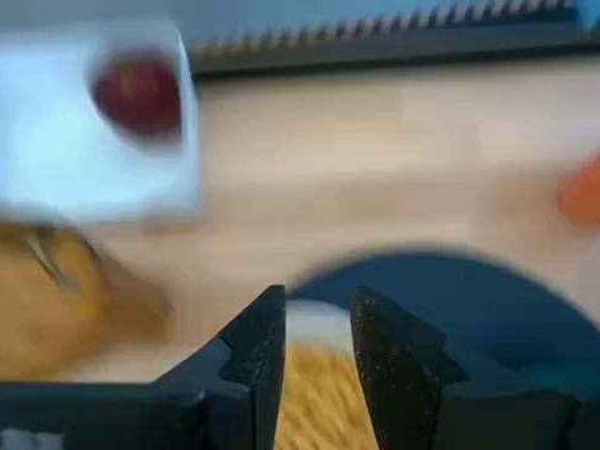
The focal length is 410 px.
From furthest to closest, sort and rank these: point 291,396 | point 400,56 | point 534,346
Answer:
1. point 400,56
2. point 534,346
3. point 291,396

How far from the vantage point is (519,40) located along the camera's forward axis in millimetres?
400

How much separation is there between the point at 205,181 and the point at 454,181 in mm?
228

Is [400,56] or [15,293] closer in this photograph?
[15,293]

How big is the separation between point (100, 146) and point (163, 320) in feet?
0.573

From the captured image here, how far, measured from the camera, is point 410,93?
1.306 ft

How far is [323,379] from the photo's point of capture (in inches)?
12.02

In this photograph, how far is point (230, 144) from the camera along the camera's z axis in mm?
380

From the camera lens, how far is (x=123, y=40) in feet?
1.015

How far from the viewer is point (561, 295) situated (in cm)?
35.5

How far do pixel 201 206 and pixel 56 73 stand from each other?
0.167 metres

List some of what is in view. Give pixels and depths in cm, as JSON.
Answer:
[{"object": "red fruit", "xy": [140, 93], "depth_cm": 30.2}, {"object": "white tray", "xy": [38, 149], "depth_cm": 37.0}]

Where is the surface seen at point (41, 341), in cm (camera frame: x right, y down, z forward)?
(-21.0, 9.5, 31.4)

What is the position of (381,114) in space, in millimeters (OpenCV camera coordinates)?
(77, -106, 392)

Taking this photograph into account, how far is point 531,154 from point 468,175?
0.065 metres

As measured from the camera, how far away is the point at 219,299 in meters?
0.345

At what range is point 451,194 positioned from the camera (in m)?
0.375

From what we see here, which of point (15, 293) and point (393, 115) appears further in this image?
point (393, 115)
